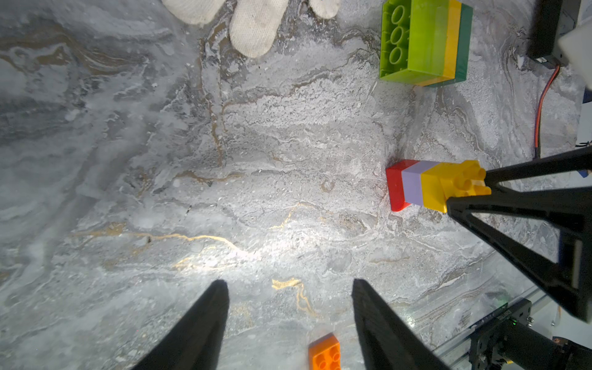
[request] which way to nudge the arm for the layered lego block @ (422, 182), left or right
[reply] right
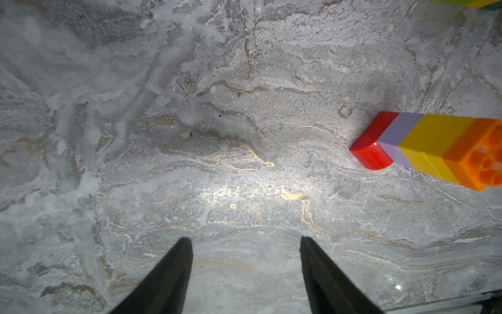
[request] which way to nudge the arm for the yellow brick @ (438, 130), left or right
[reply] right
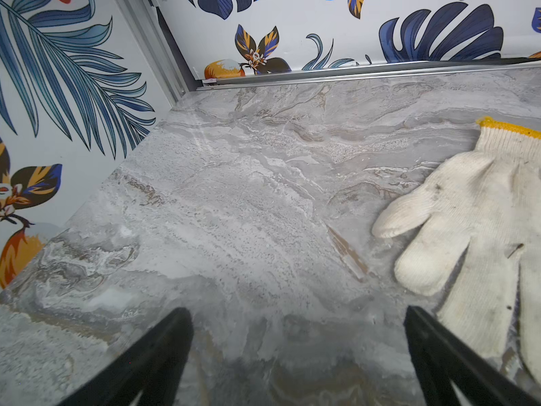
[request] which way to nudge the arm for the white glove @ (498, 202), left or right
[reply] right
